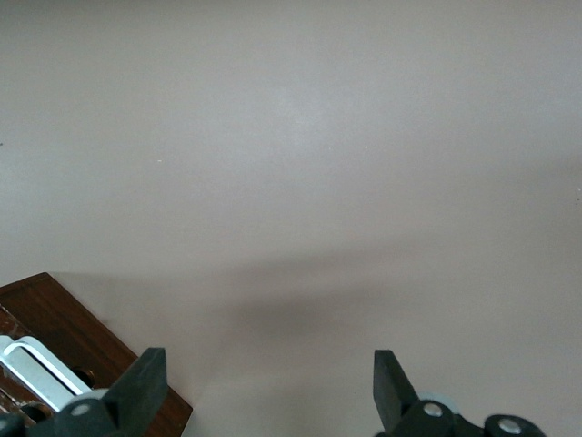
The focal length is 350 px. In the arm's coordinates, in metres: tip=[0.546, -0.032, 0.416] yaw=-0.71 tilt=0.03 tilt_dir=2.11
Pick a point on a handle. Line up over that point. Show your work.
Handle: at (32, 365)
Going straight down, the gripper lands at: (291, 215)
Error right in the picture ≈ -0.326 m
Error up in the picture ≈ -0.165 m
Picture right, in the arm's axes = (cos(yaw), sin(yaw)) = (cos(-0.71), sin(-0.71)) = (0.758, -0.652)
Picture up, in the arm's axes = (-sin(yaw), cos(yaw)) = (0.652, 0.758)
Move = error right × picture right + error up × picture up = -0.326 × (0.758, -0.652) + (-0.165) × (0.652, 0.758) = (-0.355, 0.087) m
New position = tip + move = (0.546, -0.032) + (-0.355, 0.087) = (0.191, 0.055) m
Distance to move = √((-0.355)² + 0.087²) = 0.366 m
Lined up to begin with (within 0.02 m)? 0.366 ≥ 0.02, so no
